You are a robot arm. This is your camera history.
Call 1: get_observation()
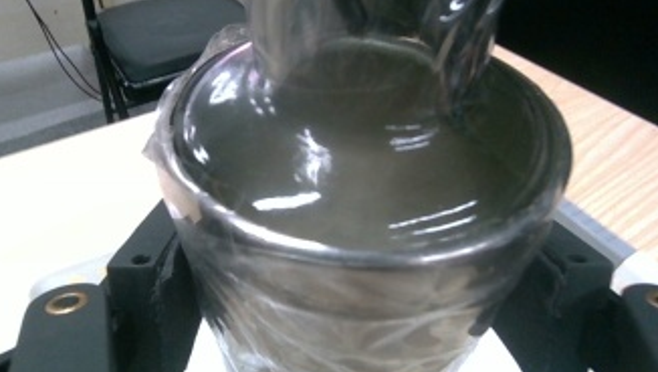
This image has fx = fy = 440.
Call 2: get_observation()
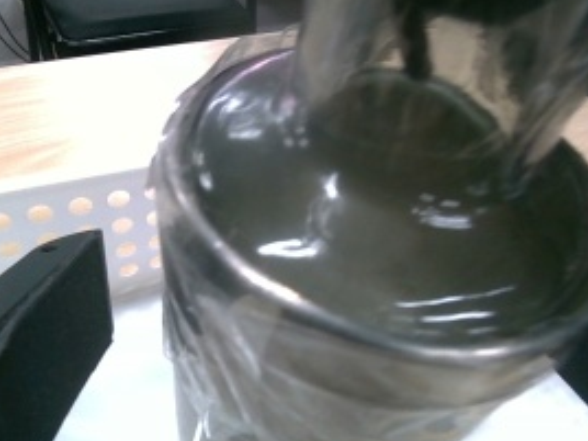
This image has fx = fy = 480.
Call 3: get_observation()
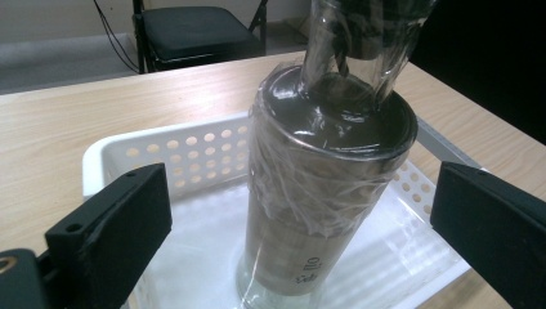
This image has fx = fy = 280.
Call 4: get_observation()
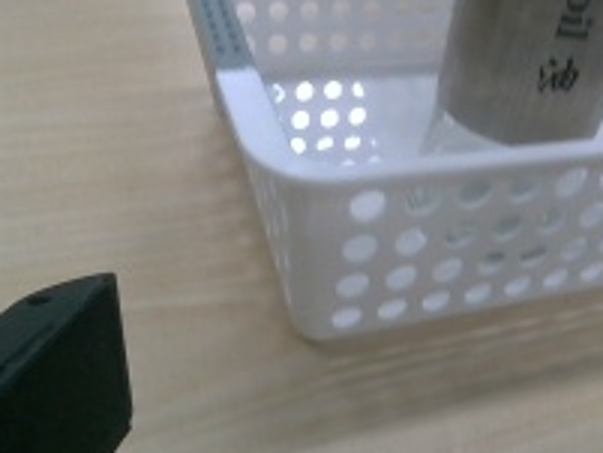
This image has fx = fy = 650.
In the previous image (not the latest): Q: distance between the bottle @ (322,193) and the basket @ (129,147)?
~15.8 cm
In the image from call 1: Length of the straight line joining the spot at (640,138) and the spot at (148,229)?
Approximately 46.2 cm.
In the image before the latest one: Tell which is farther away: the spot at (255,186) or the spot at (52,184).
The spot at (52,184), I'd say.
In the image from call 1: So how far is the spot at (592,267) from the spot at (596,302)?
Estimated: 0.6 cm.
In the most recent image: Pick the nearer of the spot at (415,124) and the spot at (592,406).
The spot at (592,406) is the nearer one.
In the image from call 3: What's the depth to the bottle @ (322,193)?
The bottle @ (322,193) sits about 8.9 cm away.
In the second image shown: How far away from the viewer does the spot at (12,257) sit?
I'd estimate 17.4 cm.
